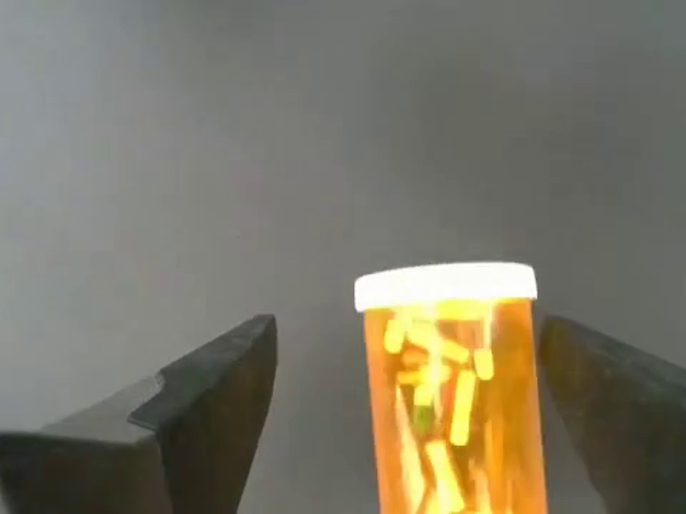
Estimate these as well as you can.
fingertips to the white cap seen at column 466, row 280 ... 0.4 inches to the right, then 0.7 inches up, then 0.1 inches back.
